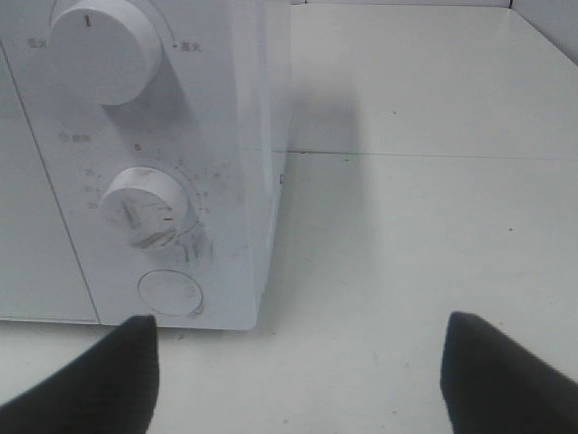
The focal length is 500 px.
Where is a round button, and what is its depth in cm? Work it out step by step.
Pixel: (167, 291)
Edges: (139, 293), (201, 293)
Size in pixels = 201 - 139 = 62 px
True size ≈ 3.5 cm
Depth = focal length * true size / size in pixels = 500 * 3.5 / 62 = 28.2 cm
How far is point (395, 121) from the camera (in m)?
0.567
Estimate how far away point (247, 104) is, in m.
0.228
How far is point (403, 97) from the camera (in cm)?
62.3
